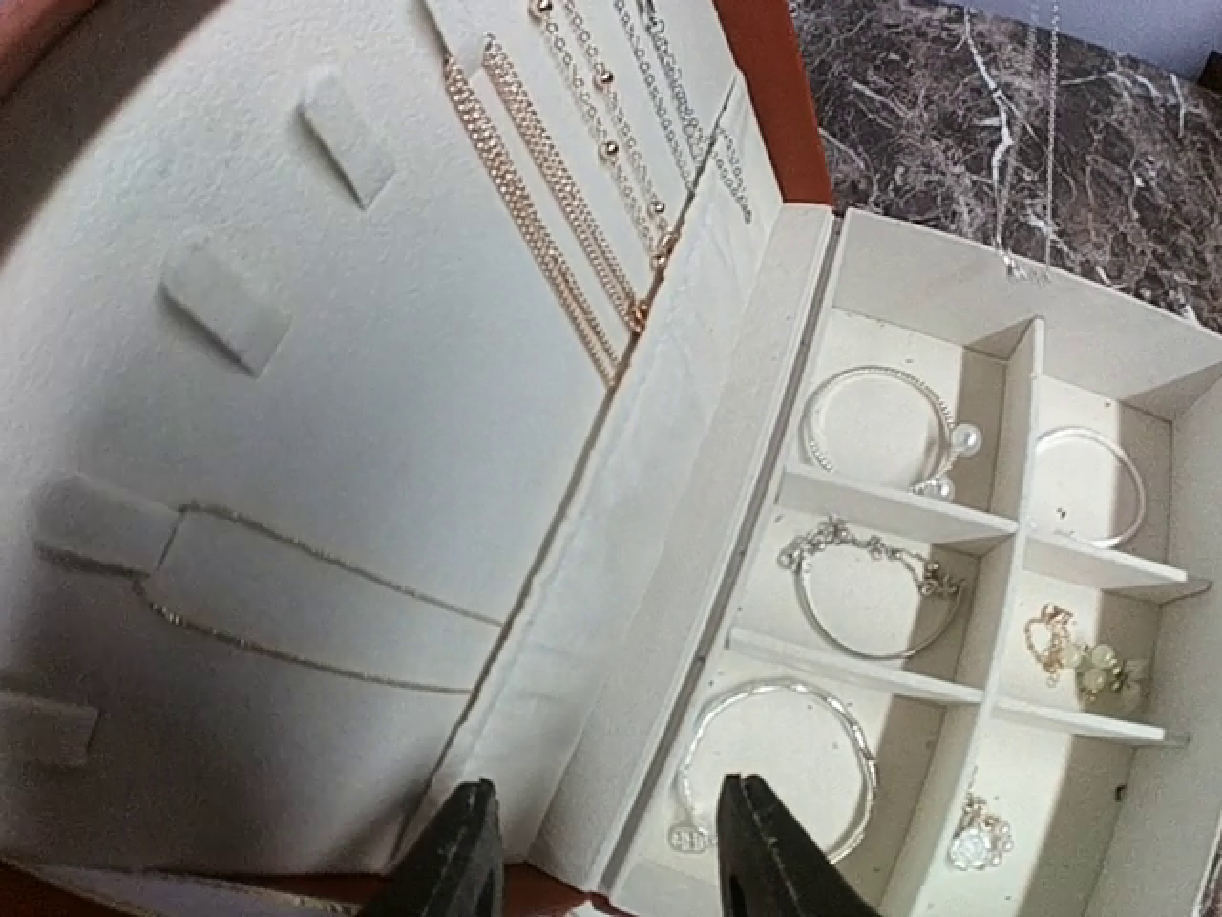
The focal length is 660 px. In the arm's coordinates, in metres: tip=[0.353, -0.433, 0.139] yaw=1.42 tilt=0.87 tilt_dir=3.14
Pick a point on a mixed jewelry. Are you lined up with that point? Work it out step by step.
Mixed jewelry: at (936, 583)
Spot straight below the gripper: (653, 786)
Offset right in the image ≈ 0.097 m
Offset up in the image ≈ 0.056 m
Image right, in the arm's axes = (cos(yaw), sin(yaw)) = (cos(1.42), sin(1.42)) = (0.150, 0.989)
Image up, in the arm's axes = (-sin(yaw), cos(yaw)) = (-0.989, 0.150)
Move = offset right × image right + offset up × image up = 0.097 × (0.150, 0.989) + 0.056 × (-0.989, 0.150) = (-0.041, 0.104) m
Goal = tip + move = (0.353, -0.433) + (-0.041, 0.104) = (0.312, -0.329) m
Length of the move = √((-0.041)² + 0.104²) = 0.112 m
Lined up (within 0.02 m)? 0.112 ≥ 0.02, so no
